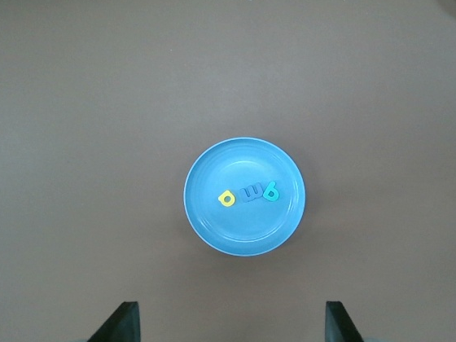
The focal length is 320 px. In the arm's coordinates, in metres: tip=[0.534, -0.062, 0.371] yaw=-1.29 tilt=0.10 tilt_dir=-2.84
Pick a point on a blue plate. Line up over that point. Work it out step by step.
Blue plate: pixel (244, 189)
Where the gripper would land: (246, 185)
Gap right in the image ~ -0.004 m
Gap up in the image ~ -0.006 m
Image right, in the arm's axes = (cos(yaw), sin(yaw)) = (cos(-1.29), sin(-1.29)) = (0.277, -0.961)
Image up, in the arm's axes = (-sin(yaw), cos(yaw)) = (0.961, 0.277)
Move = gap right * image right + gap up * image up = -0.004 * (0.277, -0.961) + (-0.006) * (0.961, 0.277) = (-0.007, 0.002) m
New position = tip + move = (0.534, -0.062) + (-0.007, 0.002) = (0.527, -0.060) m
Distance to move = sqrt((-0.007)**2 + 0.002**2) = 0.007 m
Lined up before moving (within 0.02 m)? 0.007 < 0.02, so yes
